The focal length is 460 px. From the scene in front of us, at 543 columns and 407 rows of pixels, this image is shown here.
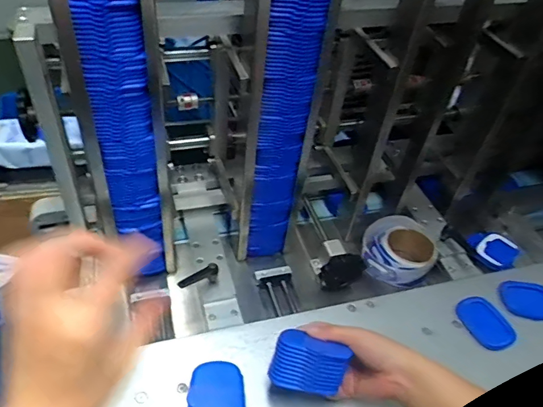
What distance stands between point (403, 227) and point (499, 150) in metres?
0.374

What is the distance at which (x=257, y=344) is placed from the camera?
0.608m

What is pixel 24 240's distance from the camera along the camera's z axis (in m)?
1.114

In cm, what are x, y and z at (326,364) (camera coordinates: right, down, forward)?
(5.9, 17.7, 50.3)

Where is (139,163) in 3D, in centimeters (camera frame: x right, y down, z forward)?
(-16.7, -5.0, 56.6)

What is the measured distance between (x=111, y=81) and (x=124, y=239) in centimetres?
25.2

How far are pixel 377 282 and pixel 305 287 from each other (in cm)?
12.1

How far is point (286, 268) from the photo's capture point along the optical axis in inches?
29.39

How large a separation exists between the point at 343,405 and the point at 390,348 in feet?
0.353

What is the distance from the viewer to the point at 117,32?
448 mm

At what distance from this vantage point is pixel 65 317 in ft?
0.867

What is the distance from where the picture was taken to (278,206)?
2.306ft

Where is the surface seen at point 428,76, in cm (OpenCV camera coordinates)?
(27.3, -22.2, 81.0)

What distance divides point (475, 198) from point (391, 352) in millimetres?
538

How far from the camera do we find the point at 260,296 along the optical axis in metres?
0.718

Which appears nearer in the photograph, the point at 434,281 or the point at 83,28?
the point at 83,28

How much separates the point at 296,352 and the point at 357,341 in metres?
0.070

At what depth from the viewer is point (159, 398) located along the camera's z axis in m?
0.551

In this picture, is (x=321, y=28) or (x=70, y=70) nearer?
(x=70, y=70)

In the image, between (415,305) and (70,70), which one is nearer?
(70,70)

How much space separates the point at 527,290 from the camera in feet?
2.344

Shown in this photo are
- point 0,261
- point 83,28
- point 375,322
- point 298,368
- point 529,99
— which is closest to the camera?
point 83,28

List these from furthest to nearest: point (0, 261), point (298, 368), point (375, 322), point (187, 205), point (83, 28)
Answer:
point (0, 261) → point (187, 205) → point (375, 322) → point (298, 368) → point (83, 28)
